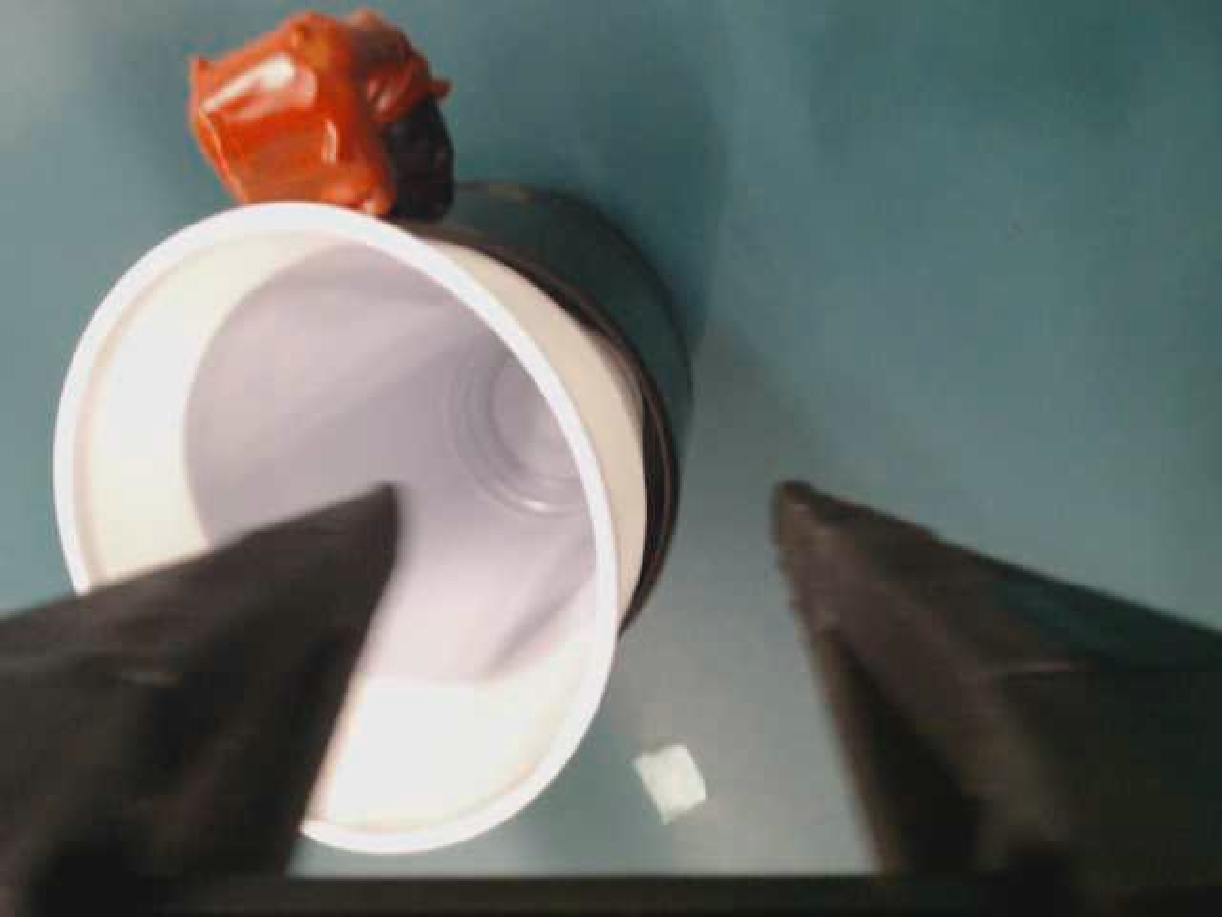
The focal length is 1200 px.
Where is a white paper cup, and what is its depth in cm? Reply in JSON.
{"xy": [291, 358], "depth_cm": 17.6}
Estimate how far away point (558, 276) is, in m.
0.157
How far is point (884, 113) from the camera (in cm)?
20.5
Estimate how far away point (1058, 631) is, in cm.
7.5
